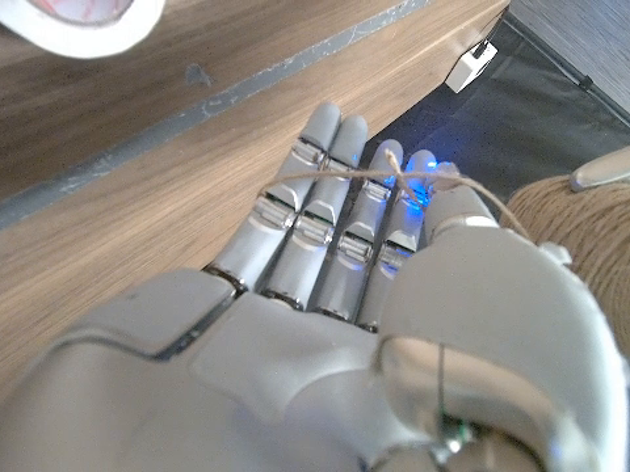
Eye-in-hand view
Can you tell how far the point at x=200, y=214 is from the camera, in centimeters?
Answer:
Roughly 35.2 cm from the viewpoint.
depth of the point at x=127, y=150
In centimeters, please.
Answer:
Estimated at 22.4 cm.
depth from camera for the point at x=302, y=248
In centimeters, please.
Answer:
It's roughly 10.6 cm from the lens.
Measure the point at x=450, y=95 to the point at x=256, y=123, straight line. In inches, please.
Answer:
Roughly 25.9 in in a straight line.
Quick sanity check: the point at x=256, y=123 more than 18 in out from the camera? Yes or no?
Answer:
no
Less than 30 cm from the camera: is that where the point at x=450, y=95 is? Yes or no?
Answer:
no
